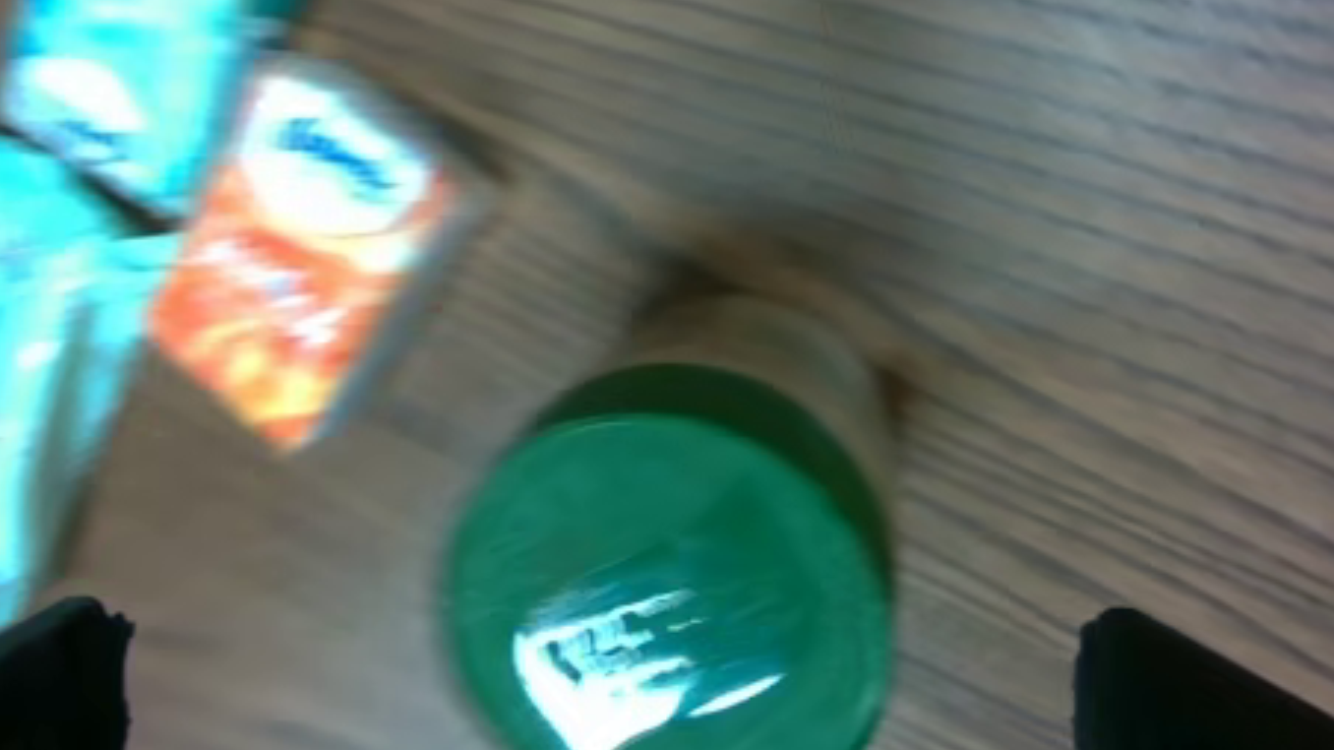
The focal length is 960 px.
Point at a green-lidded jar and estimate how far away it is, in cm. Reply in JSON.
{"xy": [668, 556], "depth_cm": 12.6}
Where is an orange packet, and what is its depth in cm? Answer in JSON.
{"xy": [340, 205], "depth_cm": 19.1}
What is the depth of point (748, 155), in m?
0.200
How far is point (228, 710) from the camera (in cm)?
26.5
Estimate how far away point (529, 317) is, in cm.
22.0
